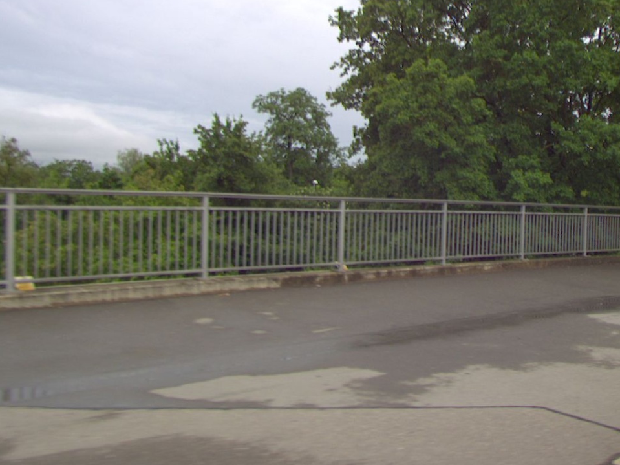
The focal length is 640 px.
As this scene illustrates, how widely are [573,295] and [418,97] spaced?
7.81 metres

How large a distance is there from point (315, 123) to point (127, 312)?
66.9 metres

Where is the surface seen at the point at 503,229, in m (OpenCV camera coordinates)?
(4.84, -0.07, 15.54)

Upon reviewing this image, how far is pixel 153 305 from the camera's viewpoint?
7.98 meters

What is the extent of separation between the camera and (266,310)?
25.3 feet

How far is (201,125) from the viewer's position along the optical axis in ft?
121

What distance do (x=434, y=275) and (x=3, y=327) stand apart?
6.90 metres

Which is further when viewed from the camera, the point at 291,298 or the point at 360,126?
the point at 360,126

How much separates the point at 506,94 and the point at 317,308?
37.6 ft

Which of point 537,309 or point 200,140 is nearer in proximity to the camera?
point 537,309

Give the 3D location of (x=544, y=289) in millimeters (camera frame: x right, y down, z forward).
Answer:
(3729, 874, 9853)

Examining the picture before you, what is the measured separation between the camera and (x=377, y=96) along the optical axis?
19358 millimetres

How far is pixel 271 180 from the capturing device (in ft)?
152

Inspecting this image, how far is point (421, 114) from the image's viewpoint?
50.6ft

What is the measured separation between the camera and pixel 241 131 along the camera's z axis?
40189 millimetres

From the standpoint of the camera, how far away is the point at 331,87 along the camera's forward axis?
2209cm

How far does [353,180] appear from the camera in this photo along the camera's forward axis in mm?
21907

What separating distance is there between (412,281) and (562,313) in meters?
3.20

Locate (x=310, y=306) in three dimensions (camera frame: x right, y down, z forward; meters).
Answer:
(0.03, 0.88, 8.12)

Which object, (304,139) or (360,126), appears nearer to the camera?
(360,126)

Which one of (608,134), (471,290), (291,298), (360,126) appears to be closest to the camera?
(291,298)

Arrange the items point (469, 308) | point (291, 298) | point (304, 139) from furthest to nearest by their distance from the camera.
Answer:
point (304, 139) → point (291, 298) → point (469, 308)

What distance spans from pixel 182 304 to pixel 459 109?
32.1 feet
